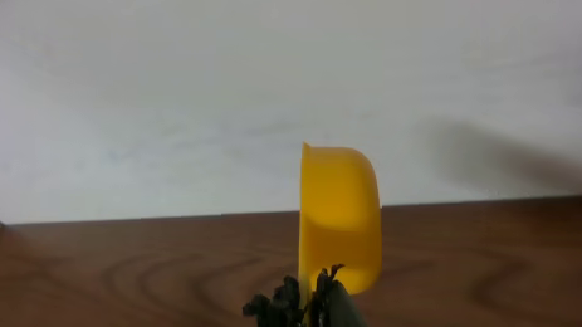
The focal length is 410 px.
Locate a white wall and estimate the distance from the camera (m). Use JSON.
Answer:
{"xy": [277, 60], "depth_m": 0.332}

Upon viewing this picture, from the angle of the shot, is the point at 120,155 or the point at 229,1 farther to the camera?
the point at 120,155

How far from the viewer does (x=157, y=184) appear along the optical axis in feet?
1.832

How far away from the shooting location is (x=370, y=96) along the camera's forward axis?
0.332 metres

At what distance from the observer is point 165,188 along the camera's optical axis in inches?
22.14

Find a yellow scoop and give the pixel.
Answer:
(340, 215)

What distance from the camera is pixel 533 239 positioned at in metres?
0.346

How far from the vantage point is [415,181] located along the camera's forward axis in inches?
15.83

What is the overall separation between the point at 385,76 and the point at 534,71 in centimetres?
10.1

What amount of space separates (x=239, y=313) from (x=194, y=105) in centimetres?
23.2

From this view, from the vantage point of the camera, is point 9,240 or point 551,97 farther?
point 9,240

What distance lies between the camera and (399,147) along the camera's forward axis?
1.212 feet

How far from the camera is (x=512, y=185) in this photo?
0.366 metres

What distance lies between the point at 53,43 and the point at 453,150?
38.4 cm

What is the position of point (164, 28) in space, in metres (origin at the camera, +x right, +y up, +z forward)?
(-0.104, 0.111, 0.338)

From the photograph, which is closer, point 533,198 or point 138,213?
point 533,198

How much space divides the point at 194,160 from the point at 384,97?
9.84 inches

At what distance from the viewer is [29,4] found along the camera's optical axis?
0.362 metres

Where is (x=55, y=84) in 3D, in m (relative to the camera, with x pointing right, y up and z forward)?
(-0.255, 0.085, 0.445)
